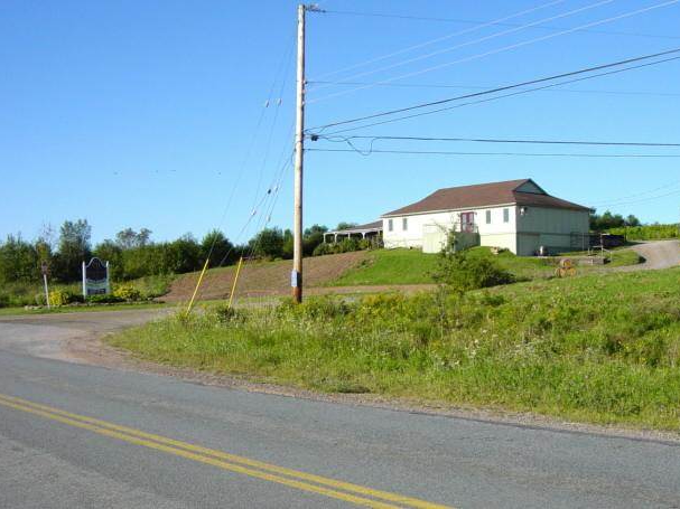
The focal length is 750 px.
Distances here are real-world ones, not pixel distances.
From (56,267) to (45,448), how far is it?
67.9 metres

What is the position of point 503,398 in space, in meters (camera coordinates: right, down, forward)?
(2.46, 2.18, 11.23)

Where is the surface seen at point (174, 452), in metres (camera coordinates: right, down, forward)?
(-1.75, 2.10, 7.91)

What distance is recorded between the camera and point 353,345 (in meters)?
16.7

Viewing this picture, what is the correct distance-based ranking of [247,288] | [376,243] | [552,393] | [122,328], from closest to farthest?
[552,393] → [122,328] → [247,288] → [376,243]

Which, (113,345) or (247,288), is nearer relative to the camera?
(113,345)

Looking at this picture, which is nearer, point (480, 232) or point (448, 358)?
point (448, 358)

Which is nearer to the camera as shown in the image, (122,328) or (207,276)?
(122,328)

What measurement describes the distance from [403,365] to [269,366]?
9.39 ft

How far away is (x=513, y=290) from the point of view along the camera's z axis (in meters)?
27.0

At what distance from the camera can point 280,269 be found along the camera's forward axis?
59.2m

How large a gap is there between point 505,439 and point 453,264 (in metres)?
25.4

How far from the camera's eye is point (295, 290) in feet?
77.5

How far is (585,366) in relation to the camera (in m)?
13.1

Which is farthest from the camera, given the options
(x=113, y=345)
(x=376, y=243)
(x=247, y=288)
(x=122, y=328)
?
(x=376, y=243)

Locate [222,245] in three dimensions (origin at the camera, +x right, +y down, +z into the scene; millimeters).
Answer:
(-11740, -893, 74545)

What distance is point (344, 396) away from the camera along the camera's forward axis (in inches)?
472

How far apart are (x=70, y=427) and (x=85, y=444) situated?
1030 millimetres

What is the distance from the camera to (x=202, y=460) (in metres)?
7.57

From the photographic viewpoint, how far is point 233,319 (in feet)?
72.0

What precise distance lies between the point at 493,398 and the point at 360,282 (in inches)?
1446

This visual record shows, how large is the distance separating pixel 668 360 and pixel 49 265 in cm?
6247

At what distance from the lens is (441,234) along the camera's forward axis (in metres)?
55.2
